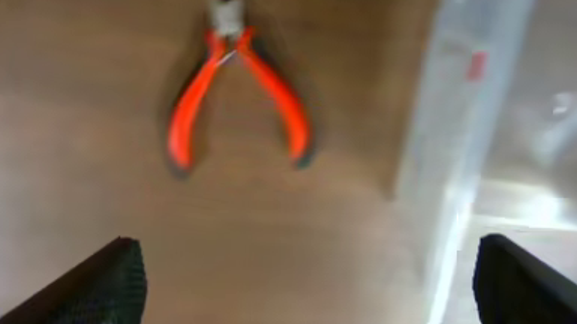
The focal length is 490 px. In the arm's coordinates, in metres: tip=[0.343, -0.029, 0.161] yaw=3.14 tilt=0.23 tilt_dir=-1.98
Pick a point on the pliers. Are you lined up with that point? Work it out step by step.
Pliers: pixel (230, 35)
Going straight down, the gripper lands at: (283, 74)
Error right in the image ~ -0.026 m
Error up in the image ~ 0.023 m
Image right, in the arm's axes = (cos(yaw), sin(yaw)) = (cos(3.14), sin(3.14)) = (-1.000, 0.002)
Image up, in the arm's axes = (-sin(yaw), cos(yaw)) = (-0.002, -1.000)
Move = error right * image right + error up * image up = -0.026 * (-1.000, 0.002) + 0.023 * (-0.002, -1.000) = (0.026, -0.023) m
Goal = tip + move = (0.343, -0.029) + (0.026, -0.023) = (0.369, -0.052) m
Distance to move = sqrt(0.026**2 + (-0.023)**2) = 0.035 m
Lined up (within 0.02 m)? 0.035 >= 0.02, so no
